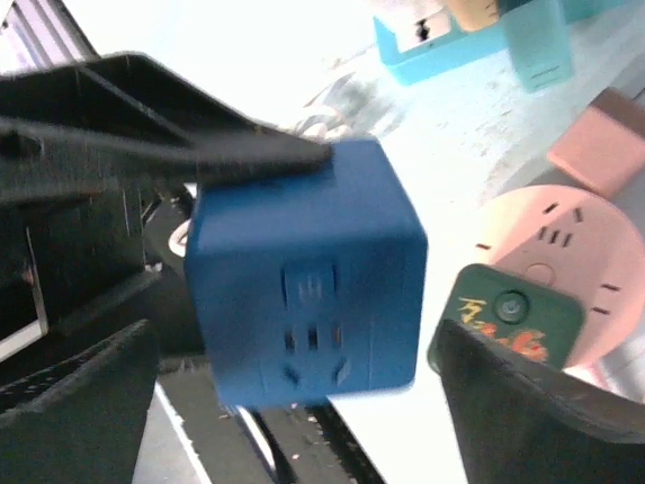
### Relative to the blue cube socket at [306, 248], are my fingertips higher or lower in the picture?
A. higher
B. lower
B.

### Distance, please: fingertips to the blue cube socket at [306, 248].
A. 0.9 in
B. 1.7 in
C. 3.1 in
B.

